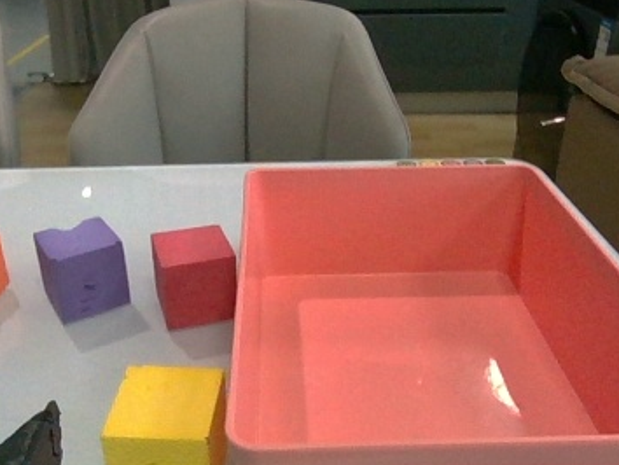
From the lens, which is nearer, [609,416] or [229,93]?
[609,416]

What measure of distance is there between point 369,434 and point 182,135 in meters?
0.714

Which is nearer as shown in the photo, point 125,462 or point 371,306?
point 125,462

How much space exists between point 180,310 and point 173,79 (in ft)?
1.902

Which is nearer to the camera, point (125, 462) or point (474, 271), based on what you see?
point (125, 462)

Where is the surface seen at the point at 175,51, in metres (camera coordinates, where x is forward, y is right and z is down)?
(1.040, -0.200, -0.270)

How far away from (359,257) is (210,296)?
0.493 ft

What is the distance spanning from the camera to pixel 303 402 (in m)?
0.490

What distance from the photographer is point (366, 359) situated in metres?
0.536

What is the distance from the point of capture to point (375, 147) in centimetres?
101.9

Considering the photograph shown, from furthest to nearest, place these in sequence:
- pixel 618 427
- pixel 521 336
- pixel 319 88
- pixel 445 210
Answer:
pixel 319 88 → pixel 445 210 → pixel 521 336 → pixel 618 427

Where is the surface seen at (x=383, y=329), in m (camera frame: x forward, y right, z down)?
(0.570, 0.060, 0.079)

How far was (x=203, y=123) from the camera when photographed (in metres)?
1.078

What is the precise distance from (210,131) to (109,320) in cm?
56.0

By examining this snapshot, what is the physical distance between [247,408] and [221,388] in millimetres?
20

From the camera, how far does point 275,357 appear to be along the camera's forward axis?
53.6 cm

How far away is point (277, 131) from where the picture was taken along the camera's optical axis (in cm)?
108.9

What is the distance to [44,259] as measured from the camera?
22.07 inches

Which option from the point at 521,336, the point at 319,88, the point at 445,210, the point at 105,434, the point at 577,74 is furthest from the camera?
the point at 577,74

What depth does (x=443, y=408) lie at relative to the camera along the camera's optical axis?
488 mm

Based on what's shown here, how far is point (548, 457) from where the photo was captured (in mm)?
322

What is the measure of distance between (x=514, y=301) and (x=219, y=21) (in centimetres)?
66.0

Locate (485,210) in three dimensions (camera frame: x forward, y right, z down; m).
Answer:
(0.625, 0.154, -0.019)
